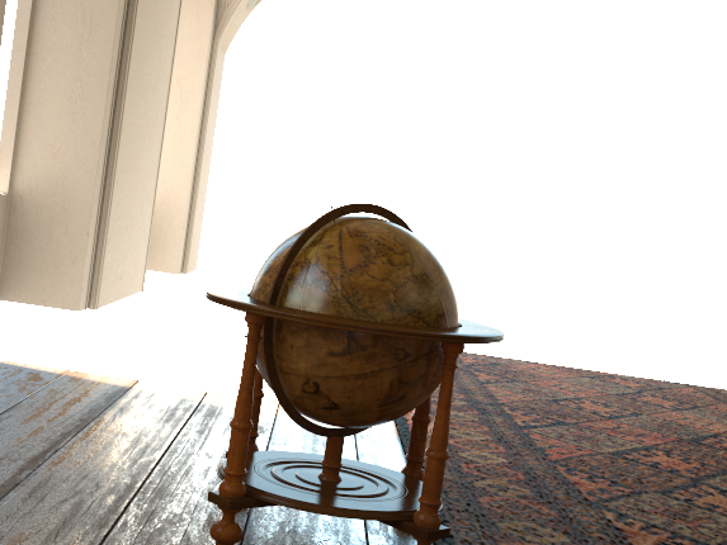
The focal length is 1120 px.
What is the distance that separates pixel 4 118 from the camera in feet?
38.0

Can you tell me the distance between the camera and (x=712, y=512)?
21.3ft

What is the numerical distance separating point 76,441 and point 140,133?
813 centimetres

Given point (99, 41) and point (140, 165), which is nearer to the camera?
point (99, 41)

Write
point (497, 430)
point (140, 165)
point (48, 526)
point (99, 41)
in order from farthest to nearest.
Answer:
1. point (140, 165)
2. point (99, 41)
3. point (497, 430)
4. point (48, 526)

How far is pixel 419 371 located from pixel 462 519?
1202mm

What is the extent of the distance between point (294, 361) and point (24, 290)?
26.3 feet

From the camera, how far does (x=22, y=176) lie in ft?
38.4

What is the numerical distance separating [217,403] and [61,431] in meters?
1.73

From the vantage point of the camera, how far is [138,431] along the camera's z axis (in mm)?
6343

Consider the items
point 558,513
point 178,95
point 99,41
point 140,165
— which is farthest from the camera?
point 178,95

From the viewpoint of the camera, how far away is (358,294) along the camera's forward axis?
4425 millimetres

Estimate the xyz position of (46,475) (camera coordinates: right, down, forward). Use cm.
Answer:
(-146, 94, 508)

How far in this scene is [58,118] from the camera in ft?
38.4

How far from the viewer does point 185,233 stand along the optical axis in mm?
19909

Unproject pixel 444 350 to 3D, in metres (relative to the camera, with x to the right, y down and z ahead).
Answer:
(0.31, 0.31, 4.46)

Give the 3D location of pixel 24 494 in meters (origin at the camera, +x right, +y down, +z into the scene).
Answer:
(-1.45, 0.96, 4.72)

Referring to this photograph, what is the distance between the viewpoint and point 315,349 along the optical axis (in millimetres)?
4439

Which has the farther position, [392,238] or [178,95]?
[178,95]

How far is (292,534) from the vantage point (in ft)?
15.8

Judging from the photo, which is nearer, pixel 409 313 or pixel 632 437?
pixel 409 313

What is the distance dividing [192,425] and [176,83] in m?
13.6

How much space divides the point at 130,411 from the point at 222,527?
2.60 meters
